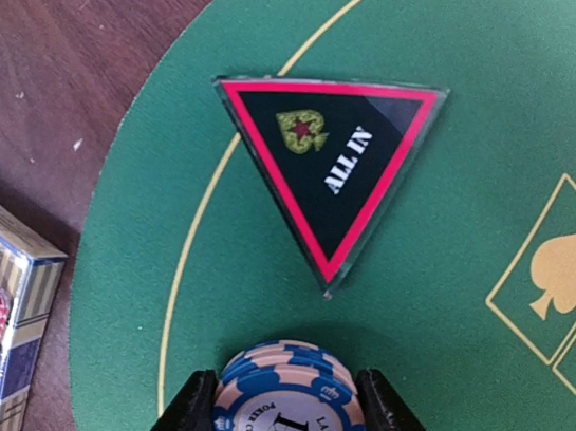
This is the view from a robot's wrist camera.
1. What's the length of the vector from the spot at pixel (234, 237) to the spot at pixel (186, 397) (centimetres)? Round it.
5 cm
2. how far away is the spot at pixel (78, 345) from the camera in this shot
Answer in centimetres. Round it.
10 cm
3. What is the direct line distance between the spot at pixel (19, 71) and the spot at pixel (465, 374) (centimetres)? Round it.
20 cm
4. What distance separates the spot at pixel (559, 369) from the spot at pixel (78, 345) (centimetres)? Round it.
17 cm
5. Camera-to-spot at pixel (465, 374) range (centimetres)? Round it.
10 cm
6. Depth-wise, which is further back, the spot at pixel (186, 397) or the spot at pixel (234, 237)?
the spot at pixel (234, 237)
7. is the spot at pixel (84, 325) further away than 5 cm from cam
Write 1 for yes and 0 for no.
1
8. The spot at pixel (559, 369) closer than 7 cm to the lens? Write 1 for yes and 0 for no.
0
